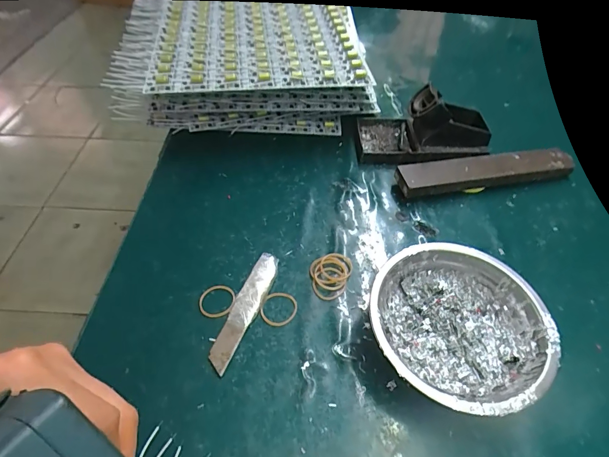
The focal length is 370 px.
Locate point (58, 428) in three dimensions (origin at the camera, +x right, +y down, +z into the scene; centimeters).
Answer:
(-8.4, 6.8, 12.6)

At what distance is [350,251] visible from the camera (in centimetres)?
34.8

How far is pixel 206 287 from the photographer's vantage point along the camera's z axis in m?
0.326

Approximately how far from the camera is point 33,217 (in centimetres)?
127.5

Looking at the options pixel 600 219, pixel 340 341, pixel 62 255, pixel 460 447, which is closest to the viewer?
pixel 460 447

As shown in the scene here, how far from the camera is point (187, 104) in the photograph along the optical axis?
428mm

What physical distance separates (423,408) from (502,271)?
0.397ft

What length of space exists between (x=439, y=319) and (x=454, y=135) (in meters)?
0.213

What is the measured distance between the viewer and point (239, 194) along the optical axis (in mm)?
399

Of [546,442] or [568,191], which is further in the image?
[568,191]

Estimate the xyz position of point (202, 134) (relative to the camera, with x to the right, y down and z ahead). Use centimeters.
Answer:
(-12.4, -11.4, 45.0)

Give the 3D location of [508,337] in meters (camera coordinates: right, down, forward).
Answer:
(0.156, 0.083, 0.283)

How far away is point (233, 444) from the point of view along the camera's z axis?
24.5 cm

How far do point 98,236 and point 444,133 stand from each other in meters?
1.250

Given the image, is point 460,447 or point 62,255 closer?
point 460,447

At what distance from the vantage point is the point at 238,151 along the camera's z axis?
0.441m

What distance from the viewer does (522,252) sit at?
349 millimetres

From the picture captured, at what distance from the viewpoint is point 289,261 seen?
1.121ft

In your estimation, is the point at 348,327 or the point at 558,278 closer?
the point at 348,327

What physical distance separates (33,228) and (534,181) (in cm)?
149.7

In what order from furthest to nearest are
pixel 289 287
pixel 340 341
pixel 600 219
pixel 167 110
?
pixel 167 110
pixel 600 219
pixel 289 287
pixel 340 341

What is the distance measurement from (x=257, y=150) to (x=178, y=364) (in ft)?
0.855

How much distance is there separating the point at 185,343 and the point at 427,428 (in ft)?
0.617
